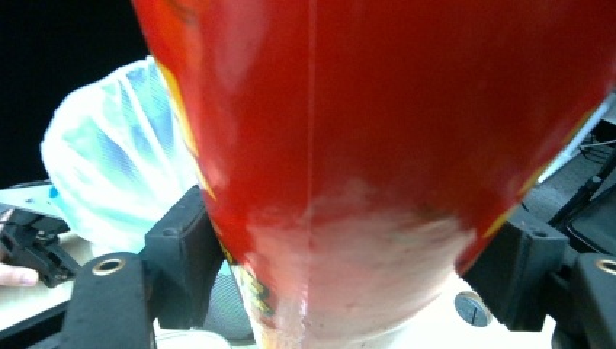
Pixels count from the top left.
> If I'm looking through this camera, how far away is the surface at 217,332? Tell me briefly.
Around 36.0 cm.
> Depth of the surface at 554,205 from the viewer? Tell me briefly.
I'd say 140.7 cm.
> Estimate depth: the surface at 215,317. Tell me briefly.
I'd estimate 33.9 cm.
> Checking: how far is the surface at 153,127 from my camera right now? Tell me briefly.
The camera is 32.9 cm from the surface at 153,127.
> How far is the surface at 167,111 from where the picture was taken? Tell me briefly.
The camera is 34.0 cm from the surface at 167,111.
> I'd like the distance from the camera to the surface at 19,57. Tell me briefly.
Close to 94.8 cm.
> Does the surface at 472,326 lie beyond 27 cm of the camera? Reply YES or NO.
YES
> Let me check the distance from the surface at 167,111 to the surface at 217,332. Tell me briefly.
Estimated: 25.4 cm.
